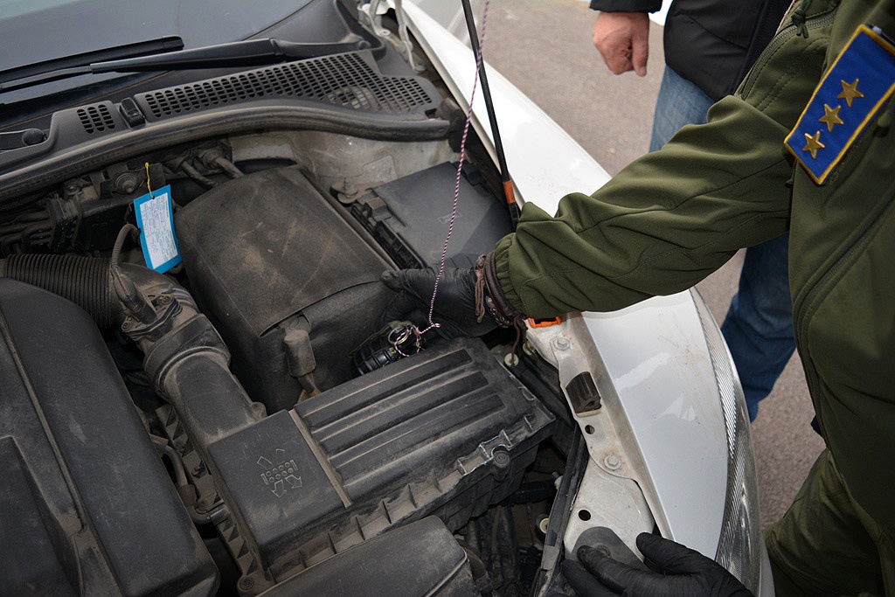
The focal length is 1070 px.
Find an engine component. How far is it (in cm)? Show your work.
Pixel: (380, 454)
Edge pixels: (230, 502), (536, 400)
Size in pixels = sqrt((536 - 230)^2 + (502 - 400)^2) = 323 px
True size ≈ 32.0 cm
Distance from the camera = focal length * true size / size in pixels = 1070 * 32.0 / 323 = 106.0 cm
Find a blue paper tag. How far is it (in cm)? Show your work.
Pixel: (157, 230)
Edge pixels: (152, 191), (163, 272)
Size in pixels = sqrt((163 - 152)^2 + (272 - 191)^2) = 82 px
True size ≈ 9.5 cm
Distance from the camera = focal length * true size / size in pixels = 1070 * 9.5 / 82 = 124.0 cm
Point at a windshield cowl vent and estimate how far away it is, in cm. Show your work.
Pixel: (301, 85)
Edge pixels: (135, 99), (425, 82)
Size in pixels = sqrt((425 - 135)^2 + (99 - 82)^2) = 290 px
True size ≈ 35.5 cm
Distance from the camera = focal length * true size / size in pixels = 1070 * 35.5 / 290 = 131.0 cm
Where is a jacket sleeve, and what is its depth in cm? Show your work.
Pixel: (669, 202)
Edge pixels: (519, 309), (822, 65)
Size in pixels = sqrt((822 - 519)^2 + (309 - 65)^2) = 389 px
True size ≈ 39.3 cm
Distance from the camera = focal length * true size / size in pixels = 1070 * 39.3 / 389 = 108.1 cm
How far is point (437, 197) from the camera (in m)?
1.303
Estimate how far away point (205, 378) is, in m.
1.095
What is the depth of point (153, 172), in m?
1.254
